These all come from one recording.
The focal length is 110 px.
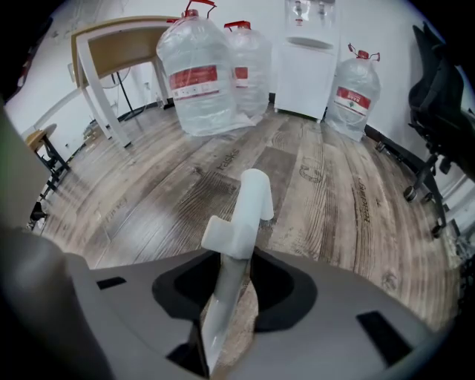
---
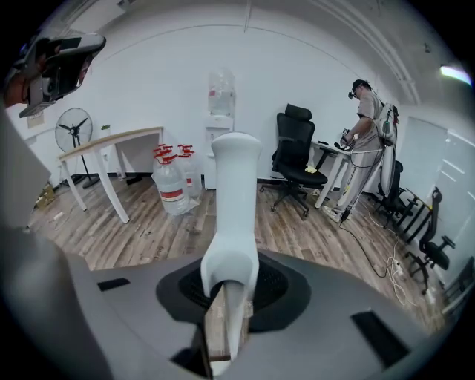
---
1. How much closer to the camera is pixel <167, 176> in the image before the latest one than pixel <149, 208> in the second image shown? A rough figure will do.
0.69 metres
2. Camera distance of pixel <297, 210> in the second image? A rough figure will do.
Approximately 1.18 metres
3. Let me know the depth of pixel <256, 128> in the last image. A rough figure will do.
Approximately 1.24 metres
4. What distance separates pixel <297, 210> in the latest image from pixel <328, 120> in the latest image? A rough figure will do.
Approximately 1.33 metres
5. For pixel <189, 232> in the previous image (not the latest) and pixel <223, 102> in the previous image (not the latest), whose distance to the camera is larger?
Pixel <223, 102> in the previous image (not the latest)
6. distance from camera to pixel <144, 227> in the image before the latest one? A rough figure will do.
Approximately 0.20 metres
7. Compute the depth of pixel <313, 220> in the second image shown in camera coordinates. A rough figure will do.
Approximately 1.05 metres
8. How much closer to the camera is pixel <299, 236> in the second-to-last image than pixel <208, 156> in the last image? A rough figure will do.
0.98 metres
